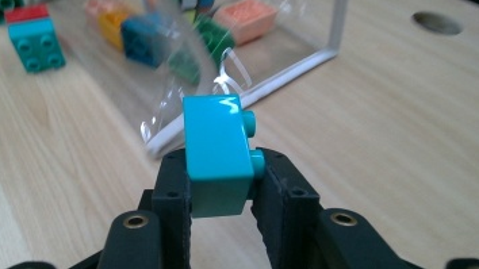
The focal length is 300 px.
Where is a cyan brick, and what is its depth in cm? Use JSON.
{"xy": [217, 152], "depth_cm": 8.9}
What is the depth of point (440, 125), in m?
0.223
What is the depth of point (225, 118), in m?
0.095
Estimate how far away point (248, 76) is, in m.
0.246
